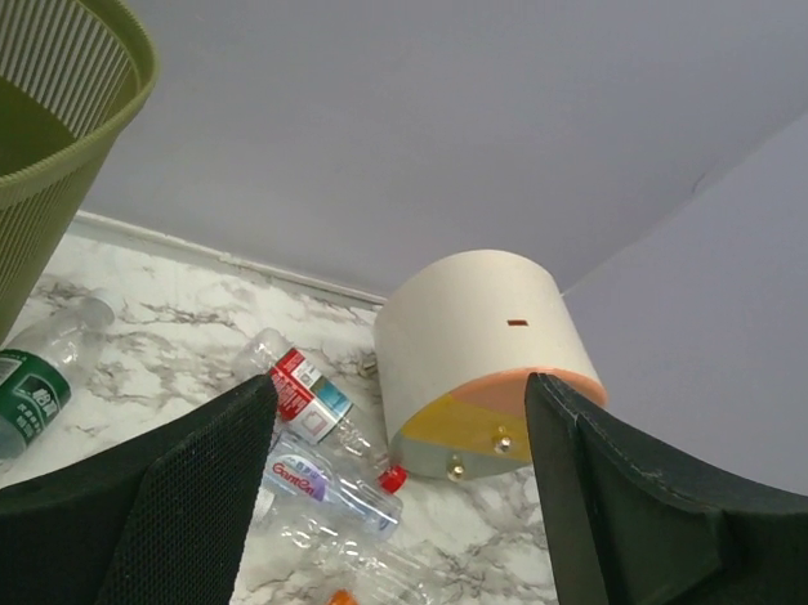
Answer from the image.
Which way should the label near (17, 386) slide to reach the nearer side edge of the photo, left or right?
left
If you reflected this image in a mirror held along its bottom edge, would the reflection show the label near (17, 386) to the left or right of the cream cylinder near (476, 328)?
left
